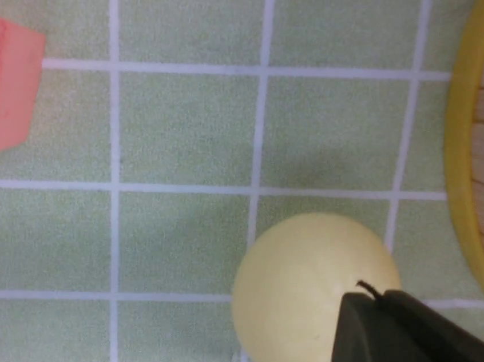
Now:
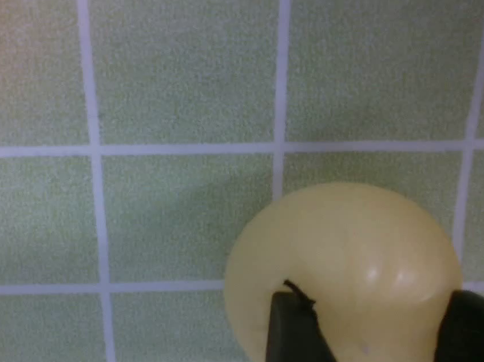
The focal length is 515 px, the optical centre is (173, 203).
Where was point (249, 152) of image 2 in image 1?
[232, 193]
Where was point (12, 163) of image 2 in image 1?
[50, 193]
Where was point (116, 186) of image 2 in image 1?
[130, 215]
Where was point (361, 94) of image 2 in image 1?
[316, 154]
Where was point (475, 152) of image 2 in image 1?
[400, 200]
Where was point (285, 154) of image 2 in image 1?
[259, 196]
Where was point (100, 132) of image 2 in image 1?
[120, 173]
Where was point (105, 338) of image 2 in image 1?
[111, 338]
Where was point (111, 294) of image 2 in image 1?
[118, 302]
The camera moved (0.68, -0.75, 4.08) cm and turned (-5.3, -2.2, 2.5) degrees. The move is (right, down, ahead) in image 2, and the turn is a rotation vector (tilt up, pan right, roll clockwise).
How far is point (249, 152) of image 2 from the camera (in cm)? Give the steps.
Match in image 1: (232, 193)
Lens distortion: small
Corrected for the turn = (232, 193) rotated by (5.3, 2.2, -2.5) degrees = (251, 142)
Parallax in y = 142 − 152 = -10 px
Pixels from centre = 142 − 203 = -61 px
Depth = (focal length × move down − pixels from centre × move ahead) ÷ parallax = (515 × (-0.75) − (-61) × 4.08) ÷ (-10) = (-386.25 − (-248.88)) ÷ (-10) = -137.37 ÷ (-10) = 13.7 cm
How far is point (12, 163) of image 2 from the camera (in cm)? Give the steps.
Match in image 1: (50, 193)
Lens distortion: small
Corrected for the turn = (50, 193) rotated by (5.3, 2.2, -2.5) degrees = (69, 150)
Parallax in x = 69 − 12 = 57 px
Pixels from centre = 69 − 173 = -104 px
Depth = (focal length × move right − pixels from centre × move ahead) ÷ parallax = (515 × 0.68 − (-104) × 4.08) ÷ 57 = (350.2 − (-424.32)) ÷ 57 = 774.52 ÷ 57 = 13.6 cm
